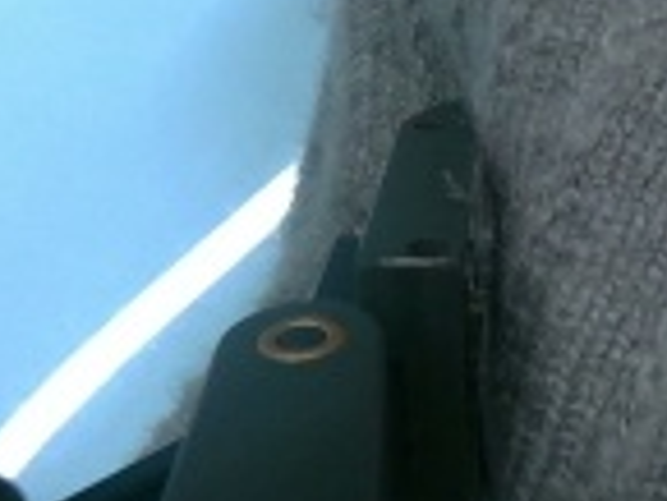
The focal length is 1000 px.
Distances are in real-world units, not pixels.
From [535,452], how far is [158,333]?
0.311 ft

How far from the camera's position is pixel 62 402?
16.9 cm

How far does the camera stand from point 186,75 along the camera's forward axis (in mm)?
175

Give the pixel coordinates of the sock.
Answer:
(614,89)

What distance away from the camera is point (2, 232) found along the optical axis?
0.176 meters

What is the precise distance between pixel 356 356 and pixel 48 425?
4.08 inches

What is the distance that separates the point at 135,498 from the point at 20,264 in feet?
0.344

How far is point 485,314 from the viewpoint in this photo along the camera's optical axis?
85 millimetres

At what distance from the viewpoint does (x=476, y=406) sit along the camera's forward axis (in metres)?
0.085

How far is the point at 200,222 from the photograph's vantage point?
169 mm

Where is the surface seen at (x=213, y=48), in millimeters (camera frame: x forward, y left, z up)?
(175, 19, 34)

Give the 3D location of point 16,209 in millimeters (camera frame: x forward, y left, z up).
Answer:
(177, 50, 7)

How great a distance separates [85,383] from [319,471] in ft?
0.359

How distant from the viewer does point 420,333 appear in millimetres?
82

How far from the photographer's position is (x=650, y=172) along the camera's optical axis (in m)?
0.085
